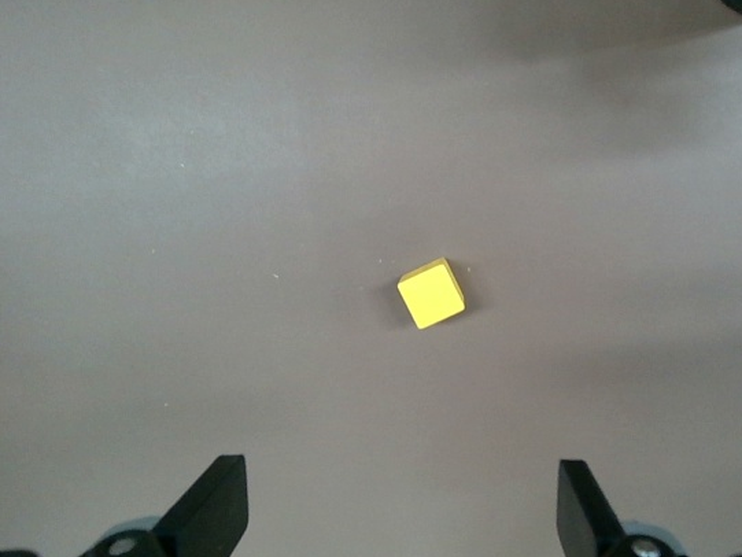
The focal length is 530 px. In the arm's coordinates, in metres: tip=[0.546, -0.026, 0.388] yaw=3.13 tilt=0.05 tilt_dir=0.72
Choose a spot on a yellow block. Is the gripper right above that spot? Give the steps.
Yellow block: pixel (431, 291)
Going straight down, the gripper lands at: (439, 289)
Gap right in the image ≈ -0.008 m
Gap up in the image ≈ -0.002 m
Image right, in the arm's axes = (cos(yaw), sin(yaw)) = (cos(3.13), sin(3.13)) = (-1.000, 0.012)
Image up, in the arm's axes = (-sin(yaw), cos(yaw)) = (-0.012, -1.000)
Move = gap right · image right + gap up · image up = -0.008 · (-1.000, 0.012) + (-0.002) · (-0.012, -1.000) = (0.008, 0.002) m
New position = tip + move = (0.546, -0.026) + (0.008, 0.002) = (0.554, -0.024) m
Distance to move = √(0.008² + 0.002²) = 0.008 m
Lined up (within 0.02 m)? 0.008 < 0.02, so yes
